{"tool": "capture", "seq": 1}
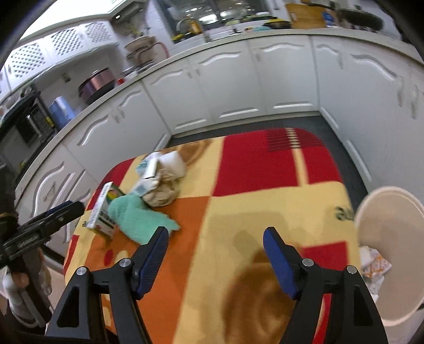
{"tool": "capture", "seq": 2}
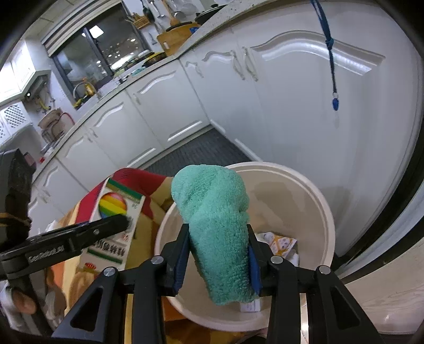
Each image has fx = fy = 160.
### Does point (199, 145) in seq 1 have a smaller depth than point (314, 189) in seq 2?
Nope.

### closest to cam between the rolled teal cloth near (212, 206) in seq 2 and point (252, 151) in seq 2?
The rolled teal cloth near (212, 206) in seq 2.

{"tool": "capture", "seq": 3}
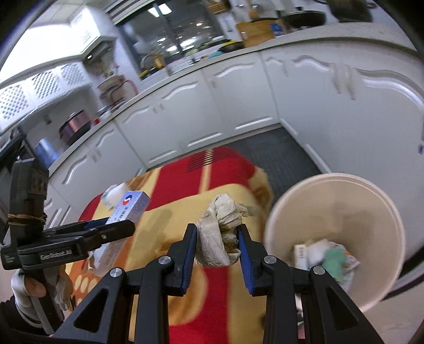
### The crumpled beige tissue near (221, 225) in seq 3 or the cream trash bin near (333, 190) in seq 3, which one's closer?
The crumpled beige tissue.

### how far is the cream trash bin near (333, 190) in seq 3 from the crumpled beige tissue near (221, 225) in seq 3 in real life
29.9cm.

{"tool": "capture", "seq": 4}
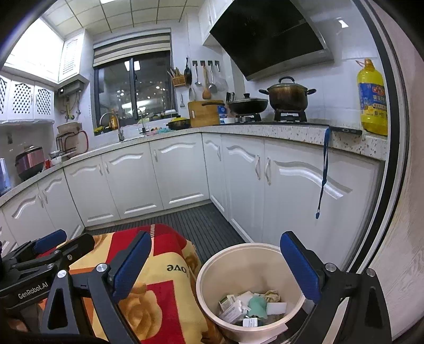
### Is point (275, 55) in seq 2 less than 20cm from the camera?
Nope.

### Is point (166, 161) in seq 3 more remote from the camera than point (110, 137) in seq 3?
Yep.

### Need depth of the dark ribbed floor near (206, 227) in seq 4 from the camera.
128.2cm.

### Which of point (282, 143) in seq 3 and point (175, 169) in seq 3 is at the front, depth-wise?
Point (175, 169) in seq 3.

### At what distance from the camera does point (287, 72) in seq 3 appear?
65.5cm.

